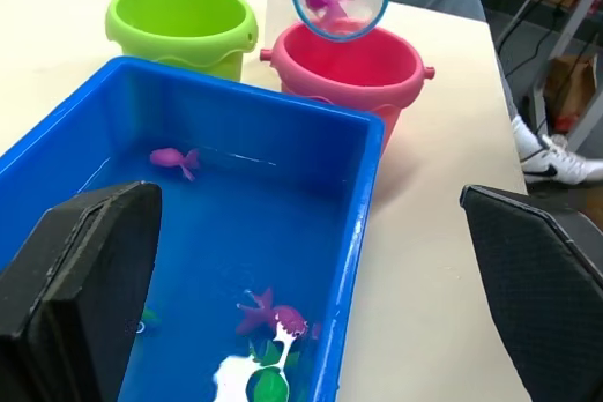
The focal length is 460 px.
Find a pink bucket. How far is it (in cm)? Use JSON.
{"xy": [374, 72], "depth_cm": 40.0}
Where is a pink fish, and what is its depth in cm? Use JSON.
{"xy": [166, 156], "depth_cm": 34.8}
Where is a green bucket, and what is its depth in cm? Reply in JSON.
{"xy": [192, 25], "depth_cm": 41.7}
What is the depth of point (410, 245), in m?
0.341
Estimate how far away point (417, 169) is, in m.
0.414
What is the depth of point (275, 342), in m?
0.257
